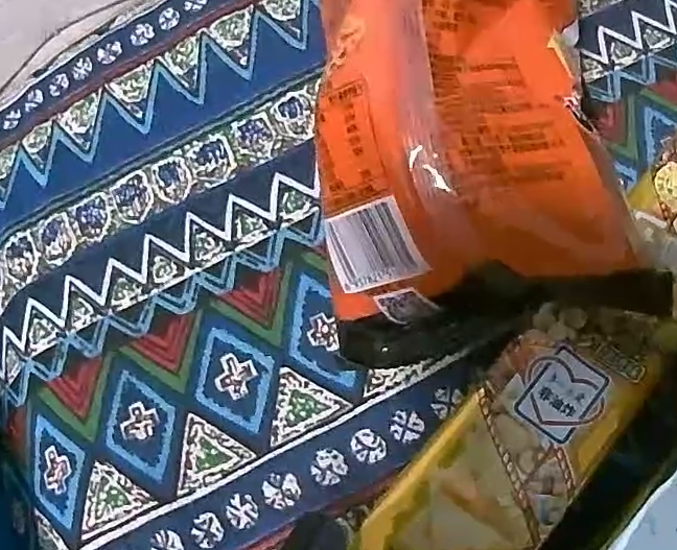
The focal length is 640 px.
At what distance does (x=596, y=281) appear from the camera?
143 millimetres

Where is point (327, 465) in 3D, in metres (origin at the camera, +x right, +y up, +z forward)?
(-0.005, -0.057, 0.190)

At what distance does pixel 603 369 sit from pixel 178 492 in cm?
13.4

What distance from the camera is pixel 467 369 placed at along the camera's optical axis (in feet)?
0.64

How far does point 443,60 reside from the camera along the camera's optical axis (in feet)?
0.52

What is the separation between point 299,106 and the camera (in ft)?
0.81

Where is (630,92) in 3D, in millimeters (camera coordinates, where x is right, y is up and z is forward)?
(108, 74, 224)

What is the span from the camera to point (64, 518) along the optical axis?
0.19 meters

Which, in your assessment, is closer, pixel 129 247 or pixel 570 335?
pixel 570 335

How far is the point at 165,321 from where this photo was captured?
219 millimetres

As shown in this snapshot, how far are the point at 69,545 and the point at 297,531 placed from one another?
128mm

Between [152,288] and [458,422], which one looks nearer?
[458,422]

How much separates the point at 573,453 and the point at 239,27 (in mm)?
215

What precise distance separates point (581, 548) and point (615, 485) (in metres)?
0.02

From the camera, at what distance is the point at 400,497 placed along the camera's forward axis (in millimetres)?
157

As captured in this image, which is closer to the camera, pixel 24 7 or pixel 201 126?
pixel 201 126

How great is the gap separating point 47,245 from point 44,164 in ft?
0.14

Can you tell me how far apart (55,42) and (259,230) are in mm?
781

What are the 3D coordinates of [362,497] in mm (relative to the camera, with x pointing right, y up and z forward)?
(5, -66, 185)

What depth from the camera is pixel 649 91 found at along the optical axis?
0.728 ft

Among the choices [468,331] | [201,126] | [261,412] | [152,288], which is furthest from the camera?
[201,126]

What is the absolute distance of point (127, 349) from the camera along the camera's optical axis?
0.21 metres

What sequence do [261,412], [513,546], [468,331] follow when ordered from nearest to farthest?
[513,546] → [468,331] → [261,412]
